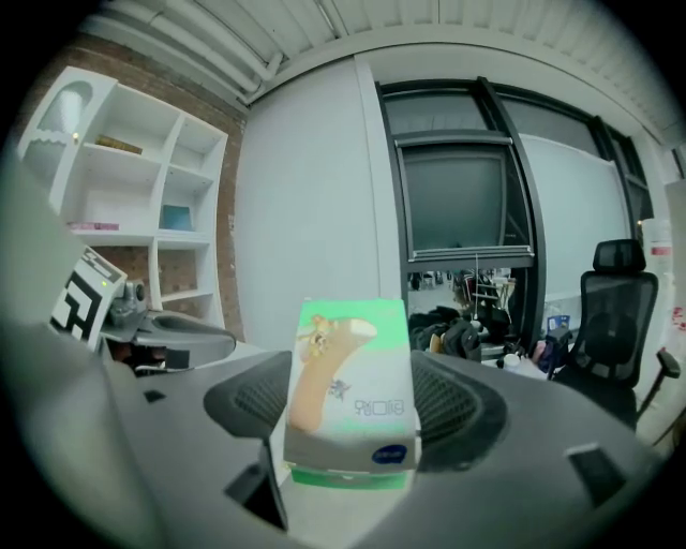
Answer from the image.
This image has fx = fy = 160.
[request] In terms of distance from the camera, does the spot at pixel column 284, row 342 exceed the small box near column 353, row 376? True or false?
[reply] True.
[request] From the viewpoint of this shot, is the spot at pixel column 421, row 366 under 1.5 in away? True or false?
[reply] False.
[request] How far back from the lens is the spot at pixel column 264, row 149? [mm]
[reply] Approximately 949 mm.
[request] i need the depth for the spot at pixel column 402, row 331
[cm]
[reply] Looks like 10.6 cm.
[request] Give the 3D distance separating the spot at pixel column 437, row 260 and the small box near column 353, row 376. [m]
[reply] Around 0.986 m.
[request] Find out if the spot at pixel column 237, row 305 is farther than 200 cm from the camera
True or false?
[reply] False.
